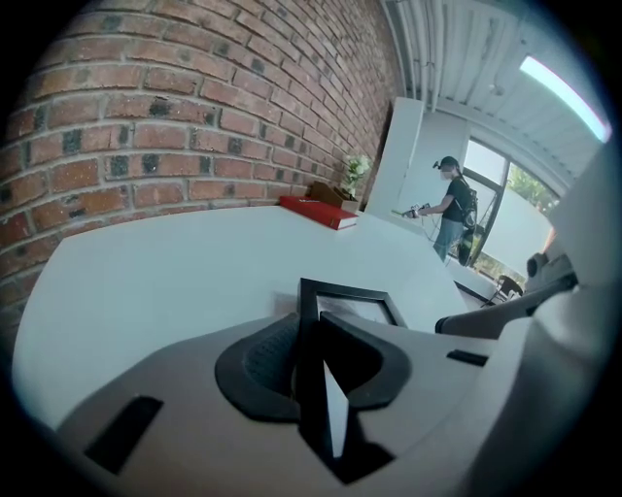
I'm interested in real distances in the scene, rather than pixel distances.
[request] How far is the point at (370, 211) to the point at (265, 239)? Write numbers in words.
[reply] one hundred thirty centimetres
[request] In the actual world, the point at (381, 198) is how far from the point at (339, 304)? Write numbers in words.
[reply] one hundred thirty-eight centimetres
[request] Which one's further back, the point at (381, 198) or the point at (289, 193)?
[reply] the point at (381, 198)
[request] Checking: how far is the point at (275, 161) from my camera right now? Write numbers in words.
[reply] forty-two centimetres
[request] What is the depth separation between the point at (265, 239) and the point at (370, 211), the farther of the two? Write numbers in words.
[reply] one hundred seven centimetres
[request] Depth to the point at (439, 191), please. Write numbers in words.
[reply] one hundred seventy-three centimetres
[request] So how far away from us is the point at (339, 304) in this picture? Write numbers in words.
[reply] thirteen centimetres
